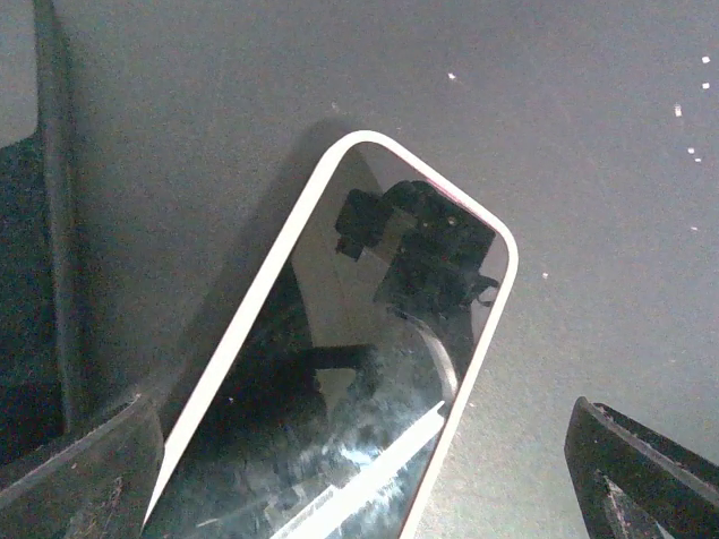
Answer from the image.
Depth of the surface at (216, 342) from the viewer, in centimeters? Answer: around 12.2 cm
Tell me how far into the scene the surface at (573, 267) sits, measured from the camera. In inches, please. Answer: around 7.1 in
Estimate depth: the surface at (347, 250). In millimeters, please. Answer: around 130 mm
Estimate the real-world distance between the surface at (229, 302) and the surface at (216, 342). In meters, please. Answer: around 0.011 m
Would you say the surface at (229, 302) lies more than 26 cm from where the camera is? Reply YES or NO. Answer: NO
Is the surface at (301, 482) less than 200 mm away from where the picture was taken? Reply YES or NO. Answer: YES
